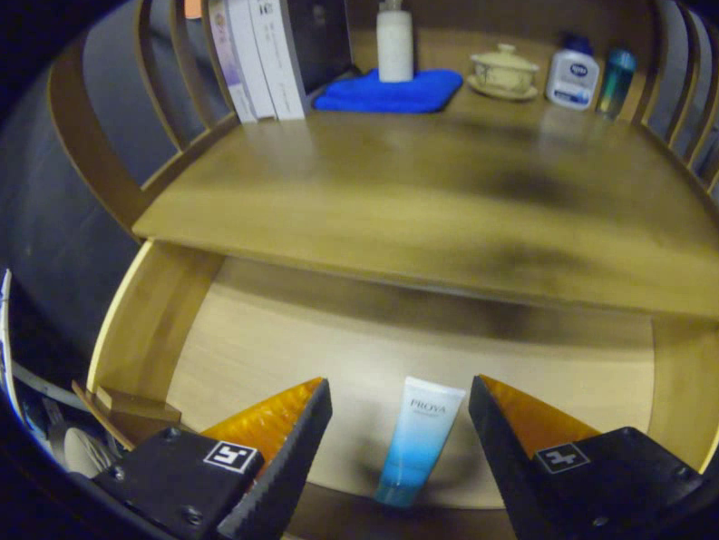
In the depth comparison of the countertop at x=452, y=210 and the wooden drawer at x=182, y=328, the closer one is the countertop.
Of the saucer at x=503, y=93 and point x=510, y=256, the one farther from the camera is the saucer at x=503, y=93.
The front-to-back separation from point x=447, y=289 back to the blue cloth at x=385, y=93 is 0.113 meters.
